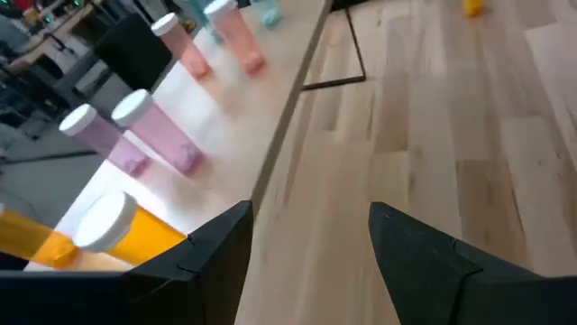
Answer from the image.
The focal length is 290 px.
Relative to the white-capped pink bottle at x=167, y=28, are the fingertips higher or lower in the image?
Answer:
lower
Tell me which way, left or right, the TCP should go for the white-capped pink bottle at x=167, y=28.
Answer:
left
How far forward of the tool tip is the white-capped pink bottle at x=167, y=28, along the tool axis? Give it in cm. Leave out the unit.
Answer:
20.4
